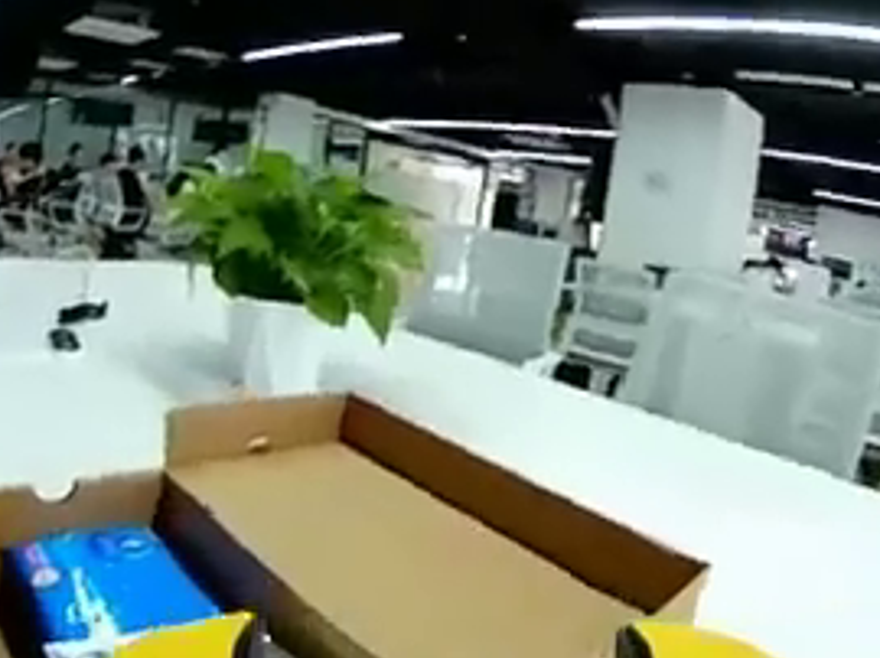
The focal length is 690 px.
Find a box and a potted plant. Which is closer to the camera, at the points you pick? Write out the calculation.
Box: at (451, 597), depth ~ 33.4 cm
Potted plant: at (301, 242), depth ~ 88.0 cm
Comparison: 33.4 < 88.0
Closer: box
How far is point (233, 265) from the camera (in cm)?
87.9
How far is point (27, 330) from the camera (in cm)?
99.6
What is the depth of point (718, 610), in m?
0.502
